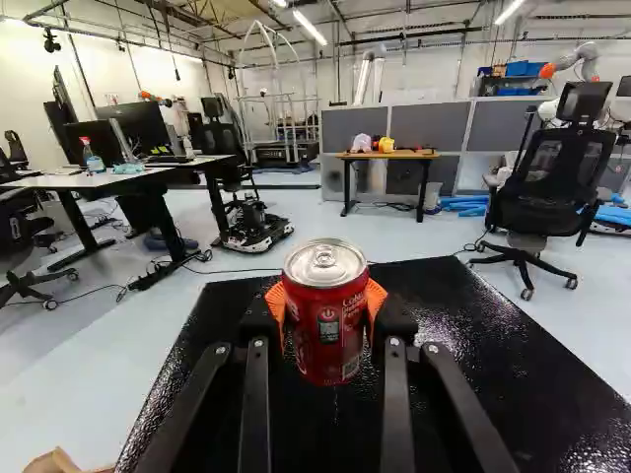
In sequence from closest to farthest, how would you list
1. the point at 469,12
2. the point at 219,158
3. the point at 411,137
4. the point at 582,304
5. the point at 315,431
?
the point at 315,431 → the point at 582,304 → the point at 219,158 → the point at 411,137 → the point at 469,12

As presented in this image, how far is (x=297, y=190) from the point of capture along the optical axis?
401.1cm

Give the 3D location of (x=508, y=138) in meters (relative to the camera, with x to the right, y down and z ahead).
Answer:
(1.996, -1.187, 2.543)

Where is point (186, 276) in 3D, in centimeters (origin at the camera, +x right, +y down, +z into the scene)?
(-110.0, 23.4, 186.6)

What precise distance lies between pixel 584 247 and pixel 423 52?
660.5cm

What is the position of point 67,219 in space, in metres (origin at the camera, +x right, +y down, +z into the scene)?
(-3.011, -0.326, 2.670)

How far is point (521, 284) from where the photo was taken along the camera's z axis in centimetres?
160.4

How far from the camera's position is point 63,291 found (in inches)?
69.64

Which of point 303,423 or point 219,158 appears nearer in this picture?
point 303,423

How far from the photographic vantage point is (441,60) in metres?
6.097

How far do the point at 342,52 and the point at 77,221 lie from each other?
6.759m

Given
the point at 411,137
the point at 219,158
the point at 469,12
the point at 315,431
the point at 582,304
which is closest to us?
the point at 315,431

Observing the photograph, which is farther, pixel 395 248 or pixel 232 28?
pixel 232 28

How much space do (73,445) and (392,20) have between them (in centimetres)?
864.4

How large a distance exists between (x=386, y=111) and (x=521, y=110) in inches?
53.87

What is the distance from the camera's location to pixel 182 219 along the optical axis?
3041mm

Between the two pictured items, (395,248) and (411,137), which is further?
(411,137)

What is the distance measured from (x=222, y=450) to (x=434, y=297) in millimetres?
317

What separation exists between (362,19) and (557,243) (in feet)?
23.248

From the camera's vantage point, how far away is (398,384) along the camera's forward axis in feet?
0.342

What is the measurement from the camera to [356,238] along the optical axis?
7.573 ft

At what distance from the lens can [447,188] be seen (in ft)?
9.563

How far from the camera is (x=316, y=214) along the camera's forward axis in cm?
295.5
